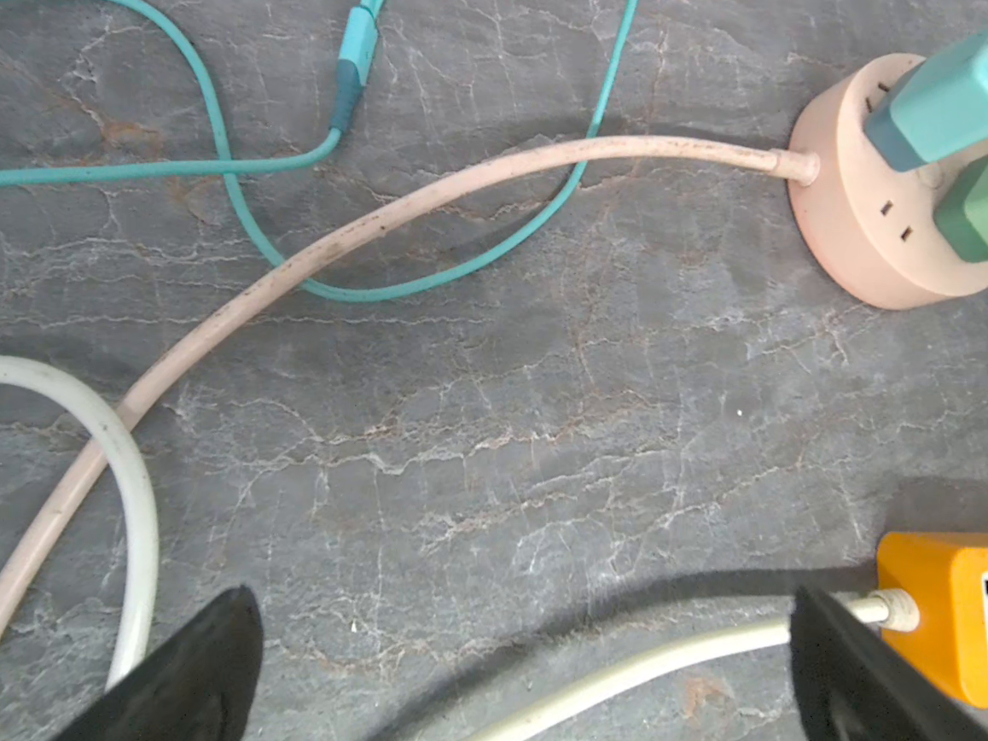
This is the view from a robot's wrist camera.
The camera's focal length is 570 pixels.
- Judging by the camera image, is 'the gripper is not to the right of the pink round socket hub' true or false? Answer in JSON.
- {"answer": "true"}
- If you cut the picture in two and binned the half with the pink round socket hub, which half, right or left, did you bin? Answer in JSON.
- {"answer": "right"}
